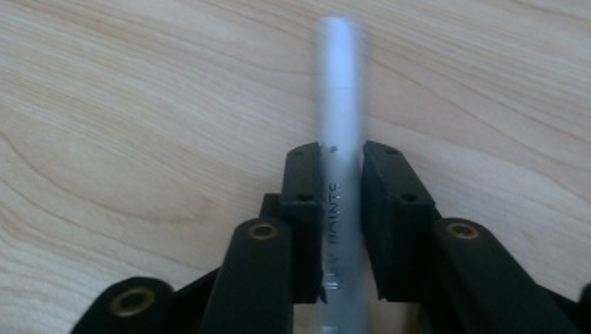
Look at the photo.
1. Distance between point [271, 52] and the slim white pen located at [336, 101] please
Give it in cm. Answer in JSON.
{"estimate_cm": 3.8}
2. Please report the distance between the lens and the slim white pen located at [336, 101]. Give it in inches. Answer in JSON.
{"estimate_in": 4.1}
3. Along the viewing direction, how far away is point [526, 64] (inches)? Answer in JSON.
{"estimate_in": 4.7}
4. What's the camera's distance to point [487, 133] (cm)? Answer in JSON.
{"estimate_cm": 11.5}
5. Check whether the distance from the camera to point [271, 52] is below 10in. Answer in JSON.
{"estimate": true}
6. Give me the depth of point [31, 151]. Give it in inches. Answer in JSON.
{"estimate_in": 4.9}
